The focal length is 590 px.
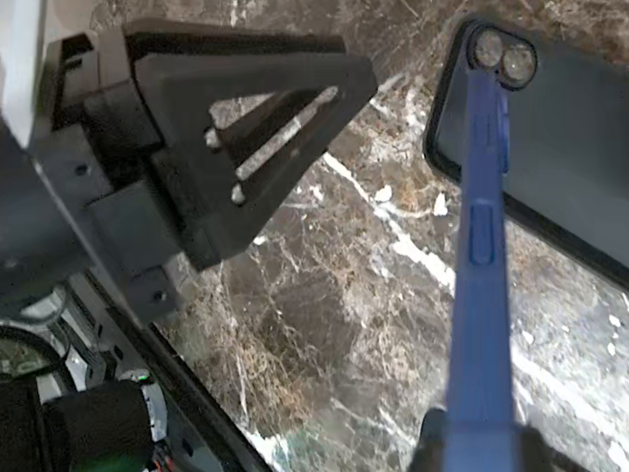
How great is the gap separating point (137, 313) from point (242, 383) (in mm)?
226

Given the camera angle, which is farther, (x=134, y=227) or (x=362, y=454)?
(x=362, y=454)

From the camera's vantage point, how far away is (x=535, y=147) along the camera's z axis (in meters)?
0.238

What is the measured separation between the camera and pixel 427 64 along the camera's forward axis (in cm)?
28.2

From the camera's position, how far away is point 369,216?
0.322 meters

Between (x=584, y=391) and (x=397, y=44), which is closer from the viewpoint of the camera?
(x=584, y=391)

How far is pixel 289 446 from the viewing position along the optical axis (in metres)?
0.386

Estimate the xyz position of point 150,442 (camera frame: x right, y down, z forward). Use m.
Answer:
(-0.100, 0.126, 0.471)

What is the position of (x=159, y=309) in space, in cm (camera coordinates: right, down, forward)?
(-4.4, 1.9, 20.7)

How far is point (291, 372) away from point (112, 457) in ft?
0.481

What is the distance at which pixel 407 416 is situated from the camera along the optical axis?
1.013ft

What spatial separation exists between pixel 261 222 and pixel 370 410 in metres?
0.147

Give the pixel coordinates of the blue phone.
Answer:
(483, 171)

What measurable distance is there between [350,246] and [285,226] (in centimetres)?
5.8

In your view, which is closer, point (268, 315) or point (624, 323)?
point (624, 323)

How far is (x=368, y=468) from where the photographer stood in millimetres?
333

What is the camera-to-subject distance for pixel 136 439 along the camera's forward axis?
18.32 inches

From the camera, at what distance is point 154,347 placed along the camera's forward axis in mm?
503
